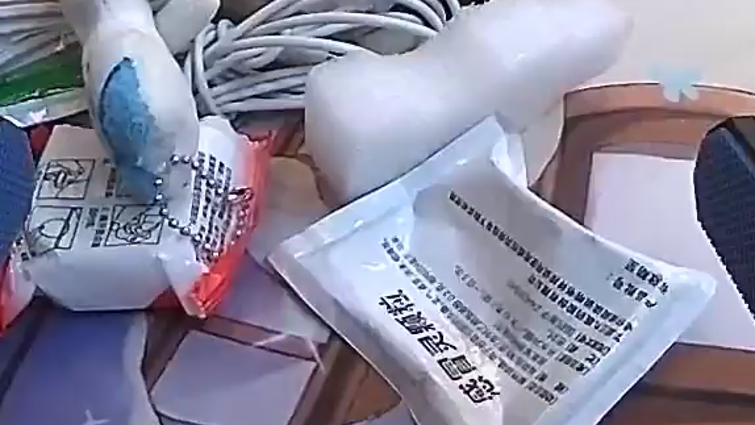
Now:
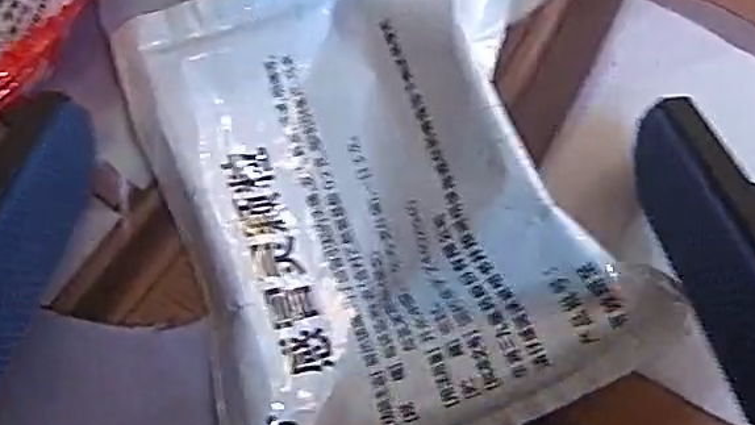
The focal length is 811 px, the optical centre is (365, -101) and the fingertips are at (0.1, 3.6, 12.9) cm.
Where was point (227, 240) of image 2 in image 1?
[401, 340]
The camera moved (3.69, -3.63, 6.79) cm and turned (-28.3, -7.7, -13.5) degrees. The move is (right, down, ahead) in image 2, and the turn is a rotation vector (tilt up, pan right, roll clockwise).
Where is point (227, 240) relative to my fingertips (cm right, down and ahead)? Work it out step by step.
In image 1: (401, 340)
Lens distortion: too large to triangulate
Estimated depth ≈ 10.8 cm
Right of the camera ≈ -2.0 cm
Down from the camera ≈ 4.9 cm
Offset = (right, down, depth) - fingertips = (-2.0, 4.9, 10.8) - (0.1, 3.6, 12.9) = (-2.1, 1.3, -2.1) cm
Between the fingers? maybe
